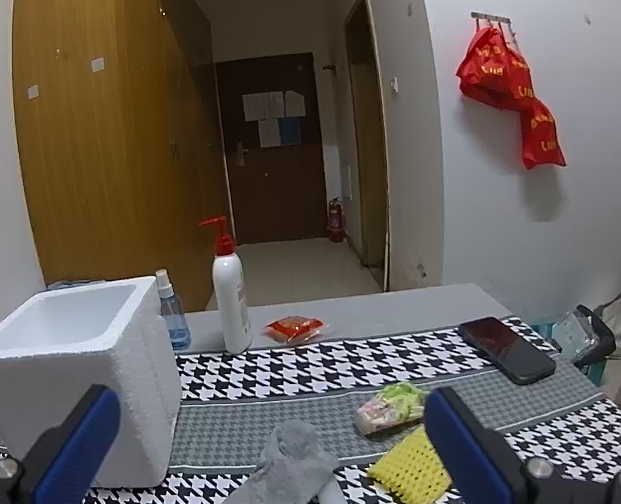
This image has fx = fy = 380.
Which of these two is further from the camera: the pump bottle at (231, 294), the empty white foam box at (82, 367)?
The pump bottle
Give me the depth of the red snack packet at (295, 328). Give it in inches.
Roughly 21.8 inches
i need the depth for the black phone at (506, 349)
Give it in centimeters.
Roughly 45.9 centimeters
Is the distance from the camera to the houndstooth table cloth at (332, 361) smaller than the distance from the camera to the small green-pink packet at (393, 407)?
No
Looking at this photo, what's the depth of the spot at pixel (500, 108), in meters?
Roughly 1.296 meters
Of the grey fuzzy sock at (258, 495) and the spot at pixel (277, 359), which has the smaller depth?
The grey fuzzy sock at (258, 495)
